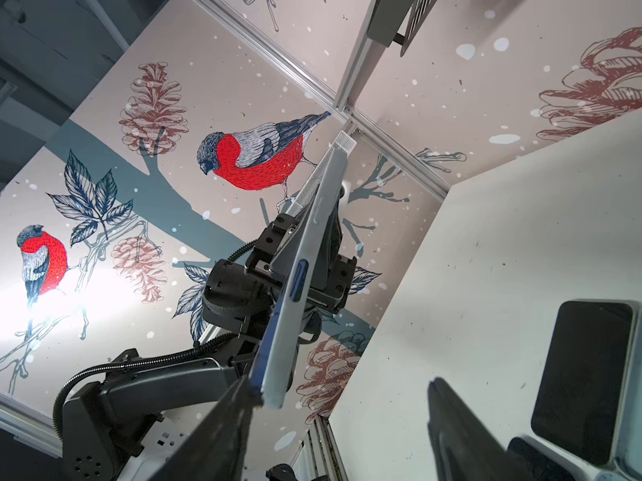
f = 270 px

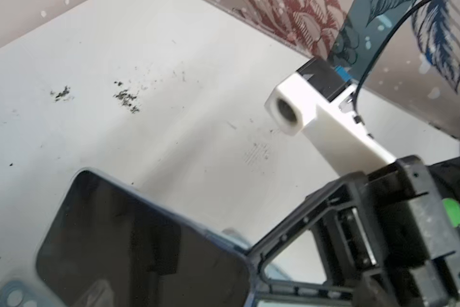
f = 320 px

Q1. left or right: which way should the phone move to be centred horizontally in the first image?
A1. Left.

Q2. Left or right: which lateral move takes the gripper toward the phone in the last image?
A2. Left.

